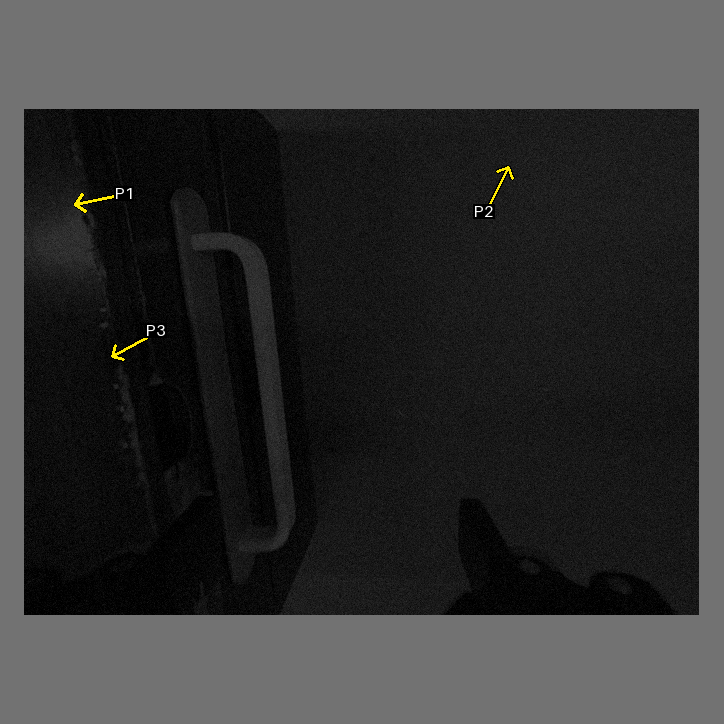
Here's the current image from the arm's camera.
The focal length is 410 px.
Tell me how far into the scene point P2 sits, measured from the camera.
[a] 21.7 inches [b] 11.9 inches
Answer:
b
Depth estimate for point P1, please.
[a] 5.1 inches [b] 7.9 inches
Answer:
a
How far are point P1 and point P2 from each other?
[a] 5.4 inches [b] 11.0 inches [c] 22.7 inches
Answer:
b
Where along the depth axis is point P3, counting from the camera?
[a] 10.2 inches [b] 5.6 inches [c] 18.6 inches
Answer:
b
